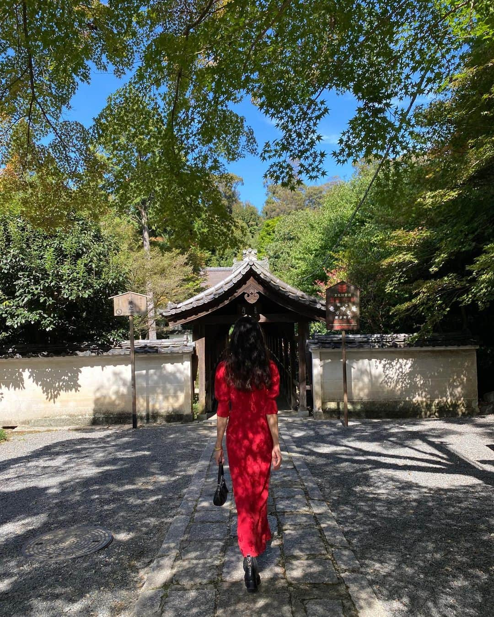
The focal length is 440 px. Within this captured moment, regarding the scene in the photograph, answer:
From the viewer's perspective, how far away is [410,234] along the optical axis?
10570 mm

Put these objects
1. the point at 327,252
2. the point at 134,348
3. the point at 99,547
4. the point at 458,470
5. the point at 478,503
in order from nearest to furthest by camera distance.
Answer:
the point at 99,547 → the point at 478,503 → the point at 458,470 → the point at 134,348 → the point at 327,252

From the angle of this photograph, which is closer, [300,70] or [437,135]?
[300,70]

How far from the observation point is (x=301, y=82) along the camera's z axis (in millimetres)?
5223

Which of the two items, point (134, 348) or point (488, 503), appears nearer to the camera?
point (488, 503)

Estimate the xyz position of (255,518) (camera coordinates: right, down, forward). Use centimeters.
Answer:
(6, 146, 305)

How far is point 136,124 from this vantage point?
233 inches

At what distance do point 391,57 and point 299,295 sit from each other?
5.75 meters

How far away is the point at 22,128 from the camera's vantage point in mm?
6316

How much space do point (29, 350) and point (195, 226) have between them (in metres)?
6.30

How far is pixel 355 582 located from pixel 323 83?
4.96 meters

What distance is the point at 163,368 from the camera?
10.5 m

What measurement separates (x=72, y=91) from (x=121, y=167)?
1310 millimetres

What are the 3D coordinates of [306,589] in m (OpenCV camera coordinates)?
(0.38, 1.78, 2.80)

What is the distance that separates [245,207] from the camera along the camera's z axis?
5209 cm

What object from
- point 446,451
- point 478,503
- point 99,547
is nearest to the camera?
point 99,547

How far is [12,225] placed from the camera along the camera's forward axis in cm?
979

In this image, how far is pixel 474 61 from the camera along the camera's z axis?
605cm

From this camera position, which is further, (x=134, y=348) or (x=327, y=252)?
(x=327, y=252)

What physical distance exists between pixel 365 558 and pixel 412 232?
875 centimetres

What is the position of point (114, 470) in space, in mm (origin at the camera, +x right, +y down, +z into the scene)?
(-1856, 2271, 6172)

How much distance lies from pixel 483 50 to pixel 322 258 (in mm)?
14625

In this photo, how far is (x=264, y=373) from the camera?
314 centimetres
